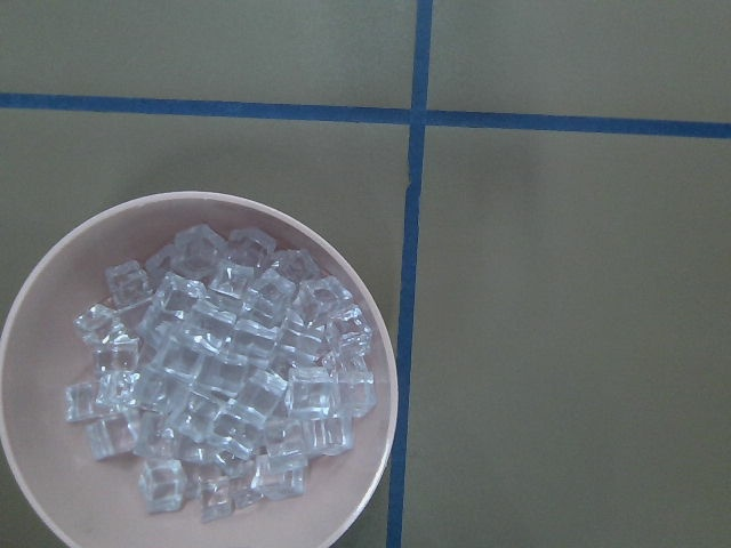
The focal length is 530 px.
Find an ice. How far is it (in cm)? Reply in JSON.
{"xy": [163, 478], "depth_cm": 30.8}
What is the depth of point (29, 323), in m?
0.271
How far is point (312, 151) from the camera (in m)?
0.349
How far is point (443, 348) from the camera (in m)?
0.354
